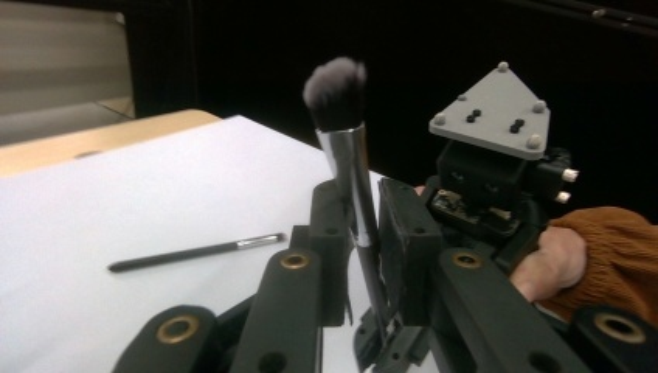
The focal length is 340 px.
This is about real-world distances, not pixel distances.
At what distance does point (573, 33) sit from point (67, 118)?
1934mm

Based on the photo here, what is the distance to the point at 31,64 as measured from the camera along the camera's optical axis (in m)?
1.253

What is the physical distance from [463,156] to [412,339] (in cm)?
9.4

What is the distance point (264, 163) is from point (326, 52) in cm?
65.1

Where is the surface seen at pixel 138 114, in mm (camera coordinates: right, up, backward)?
(-734, 278, -1286)

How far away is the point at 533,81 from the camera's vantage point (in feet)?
2.498

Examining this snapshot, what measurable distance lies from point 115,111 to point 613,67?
1.964 m

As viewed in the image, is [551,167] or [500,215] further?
[500,215]

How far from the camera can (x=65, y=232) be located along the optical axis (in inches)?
11.29

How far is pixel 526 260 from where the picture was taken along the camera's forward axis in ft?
0.601

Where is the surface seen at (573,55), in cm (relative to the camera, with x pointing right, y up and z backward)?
(51.9, 28.0, -71.1)

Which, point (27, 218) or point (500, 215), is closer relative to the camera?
point (500, 215)

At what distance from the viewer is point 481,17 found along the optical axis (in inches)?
30.30

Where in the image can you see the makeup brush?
(353, 167)

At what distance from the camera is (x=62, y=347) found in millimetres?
208

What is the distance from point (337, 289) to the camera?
3.05 inches

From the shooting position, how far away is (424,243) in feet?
0.238

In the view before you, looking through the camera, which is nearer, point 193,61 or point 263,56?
point 263,56
